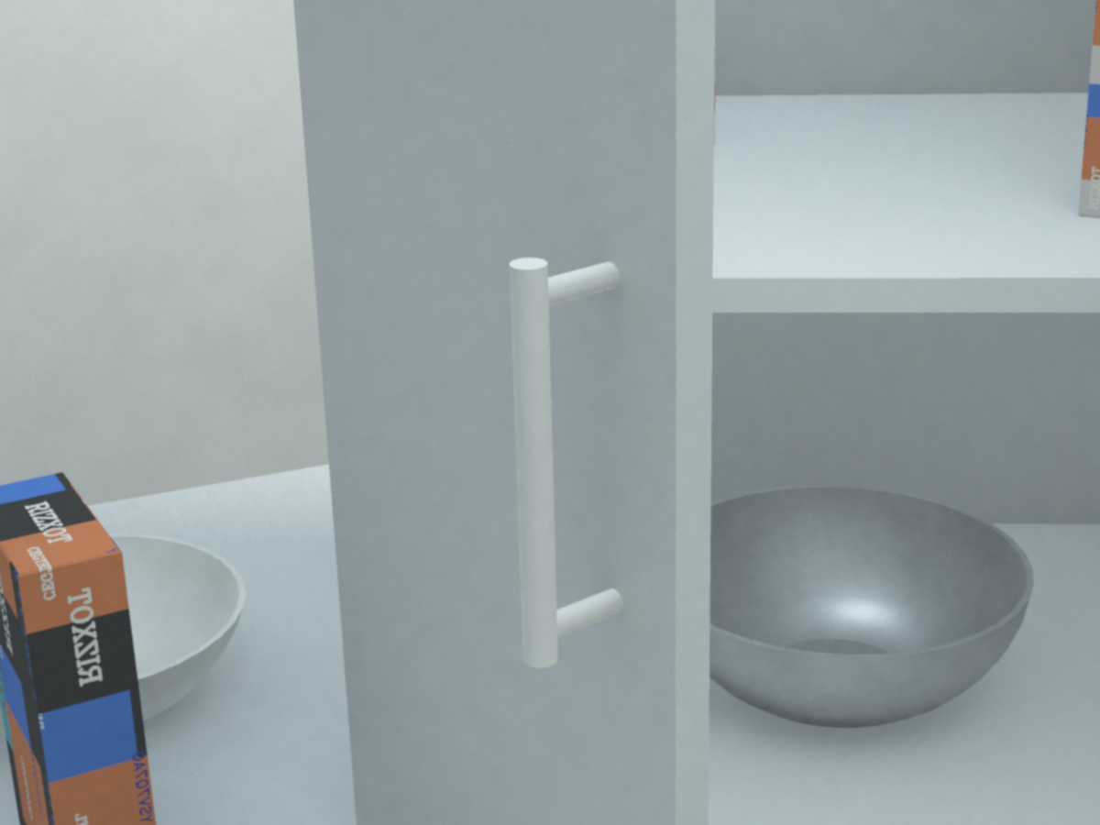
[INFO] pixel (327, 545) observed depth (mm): 1080
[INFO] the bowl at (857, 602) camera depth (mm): 943
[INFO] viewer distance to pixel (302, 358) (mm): 1417
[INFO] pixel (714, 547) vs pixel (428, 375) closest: pixel (428, 375)
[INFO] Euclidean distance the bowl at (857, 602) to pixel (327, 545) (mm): 317
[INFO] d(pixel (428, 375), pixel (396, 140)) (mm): 82
